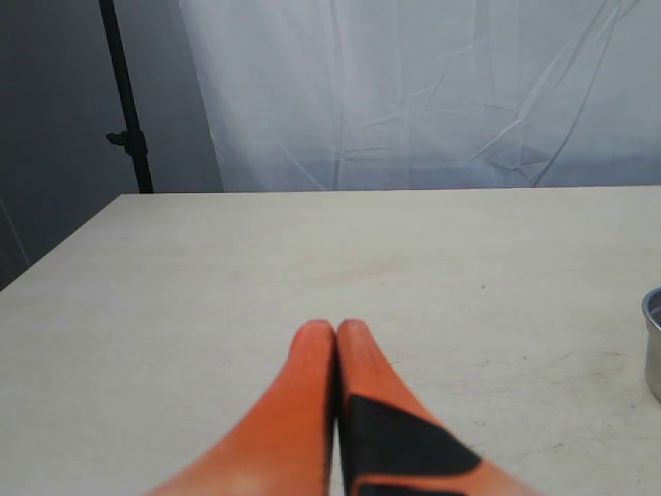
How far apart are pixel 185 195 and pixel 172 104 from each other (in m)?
0.143

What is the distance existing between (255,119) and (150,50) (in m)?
0.175

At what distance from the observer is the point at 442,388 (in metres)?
0.375

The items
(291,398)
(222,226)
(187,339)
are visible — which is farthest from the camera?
(222,226)

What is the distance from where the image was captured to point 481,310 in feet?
1.485

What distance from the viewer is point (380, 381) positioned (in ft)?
0.287

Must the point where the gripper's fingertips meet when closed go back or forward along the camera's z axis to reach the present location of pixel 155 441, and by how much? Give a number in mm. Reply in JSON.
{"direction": "forward", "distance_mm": 234}

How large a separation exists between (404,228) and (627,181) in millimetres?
368

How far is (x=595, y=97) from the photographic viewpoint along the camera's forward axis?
682 millimetres

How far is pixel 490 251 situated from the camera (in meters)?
0.541

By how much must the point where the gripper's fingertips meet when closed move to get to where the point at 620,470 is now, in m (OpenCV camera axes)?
(0.173, 0.116, 0.189)

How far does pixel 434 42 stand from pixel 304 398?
2.180ft

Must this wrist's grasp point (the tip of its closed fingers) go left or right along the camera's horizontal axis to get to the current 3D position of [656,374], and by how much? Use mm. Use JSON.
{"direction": "right", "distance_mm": 217}

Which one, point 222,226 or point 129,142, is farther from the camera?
point 129,142

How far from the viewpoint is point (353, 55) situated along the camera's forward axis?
0.694 m

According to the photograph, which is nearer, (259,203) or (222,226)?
(222,226)

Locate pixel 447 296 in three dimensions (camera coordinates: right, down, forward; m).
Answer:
(0.111, 0.066, 0.475)

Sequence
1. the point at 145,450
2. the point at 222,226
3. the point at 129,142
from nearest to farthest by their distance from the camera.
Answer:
the point at 145,450 < the point at 222,226 < the point at 129,142

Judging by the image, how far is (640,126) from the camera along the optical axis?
69.2 cm

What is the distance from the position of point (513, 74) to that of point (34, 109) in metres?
0.990

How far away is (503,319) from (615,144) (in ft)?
1.351

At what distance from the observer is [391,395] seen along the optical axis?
8.3 centimetres

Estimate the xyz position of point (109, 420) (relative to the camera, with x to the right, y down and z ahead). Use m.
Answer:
(-0.159, 0.142, 0.374)

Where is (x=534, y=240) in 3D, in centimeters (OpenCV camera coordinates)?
(22.3, 1.7, 55.7)

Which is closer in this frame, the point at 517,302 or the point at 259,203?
the point at 517,302

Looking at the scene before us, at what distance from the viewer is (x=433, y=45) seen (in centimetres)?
67.6

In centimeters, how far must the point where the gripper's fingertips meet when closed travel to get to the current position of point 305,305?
36.2
